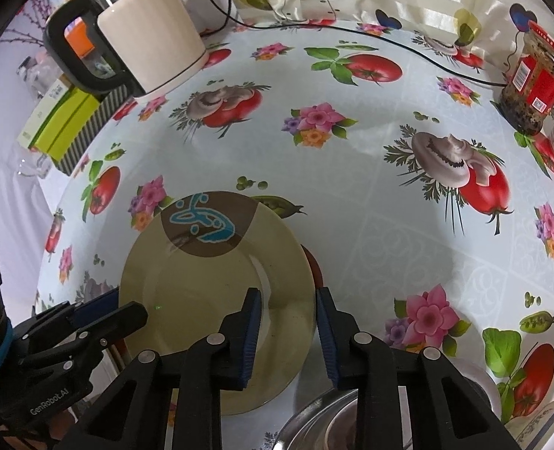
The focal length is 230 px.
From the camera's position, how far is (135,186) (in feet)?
0.69

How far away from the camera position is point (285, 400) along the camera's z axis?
113 millimetres

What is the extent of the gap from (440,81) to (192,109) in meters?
0.29

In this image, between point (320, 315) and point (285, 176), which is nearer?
point (320, 315)

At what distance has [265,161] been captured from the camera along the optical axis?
177mm

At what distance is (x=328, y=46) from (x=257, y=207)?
25.3 cm

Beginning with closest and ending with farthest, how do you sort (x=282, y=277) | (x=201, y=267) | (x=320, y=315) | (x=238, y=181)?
(x=320, y=315) < (x=282, y=277) < (x=201, y=267) < (x=238, y=181)

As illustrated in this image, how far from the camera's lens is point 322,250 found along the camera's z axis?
0.14m

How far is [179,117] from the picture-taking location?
0.770 ft

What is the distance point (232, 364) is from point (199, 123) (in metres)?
0.23

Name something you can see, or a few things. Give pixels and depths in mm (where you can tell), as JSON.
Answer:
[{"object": "green box", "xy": [61, 126]}, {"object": "cream kettle", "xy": [143, 39]}, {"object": "black cable", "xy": [399, 47]}, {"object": "steel bowl", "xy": [324, 430], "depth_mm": 93}, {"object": "red-lidded jar", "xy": [534, 80]}]

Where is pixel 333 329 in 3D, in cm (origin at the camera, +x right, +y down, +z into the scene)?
(2.2, 4.2, 8.3)

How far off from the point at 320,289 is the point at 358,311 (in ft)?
0.11

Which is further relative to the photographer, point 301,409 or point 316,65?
point 316,65

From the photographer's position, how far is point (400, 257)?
12.8cm

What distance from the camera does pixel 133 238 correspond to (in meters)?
0.19

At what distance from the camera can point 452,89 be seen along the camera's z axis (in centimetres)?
16.7

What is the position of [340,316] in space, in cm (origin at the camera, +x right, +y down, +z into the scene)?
(2.7, 3.9, 9.1)
